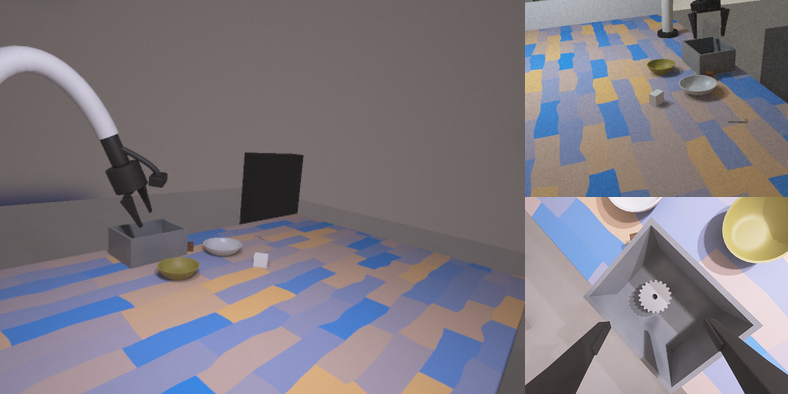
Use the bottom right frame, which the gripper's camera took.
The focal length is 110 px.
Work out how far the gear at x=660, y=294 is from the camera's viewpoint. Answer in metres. 0.161 m
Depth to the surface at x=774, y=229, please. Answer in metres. 0.148 m
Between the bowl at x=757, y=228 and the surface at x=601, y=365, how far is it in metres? 1.540 m
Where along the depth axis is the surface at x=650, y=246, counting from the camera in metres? 0.148 m
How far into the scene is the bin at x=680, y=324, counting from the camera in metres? 0.182 m
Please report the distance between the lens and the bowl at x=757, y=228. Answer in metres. 0.154 m
